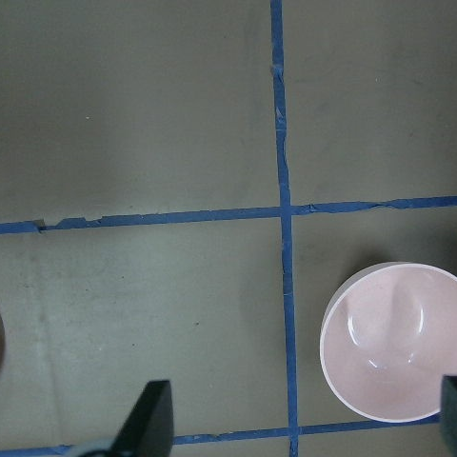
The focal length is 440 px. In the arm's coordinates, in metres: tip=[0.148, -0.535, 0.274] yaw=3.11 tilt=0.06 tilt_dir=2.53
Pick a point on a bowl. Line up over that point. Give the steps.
Bowl: at (404, 339)
Where the gripper would land: (269, 253)
Offset right in the picture: about 0.137 m
Offset up in the picture: about -0.094 m
Picture right, in the arm's axes = (cos(yaw), sin(yaw)) = (cos(3.11), sin(3.11)) = (-1.000, 0.032)
Picture up, in the arm's axes = (-sin(yaw), cos(yaw)) = (-0.032, -1.000)
Move = offset right * picture right + offset up * picture up = 0.137 * (-1.000, 0.032) + (-0.094) * (-0.032, -1.000) = (-0.134, 0.098) m
Goal = tip + move = (0.148, -0.535) + (-0.134, 0.098) = (0.014, -0.437) m
Distance to move = sqrt((-0.134)^2 + 0.098^2) = 0.166 m
Lined up before moving (within 0.02 m)? 0.166 >= 0.02, so no
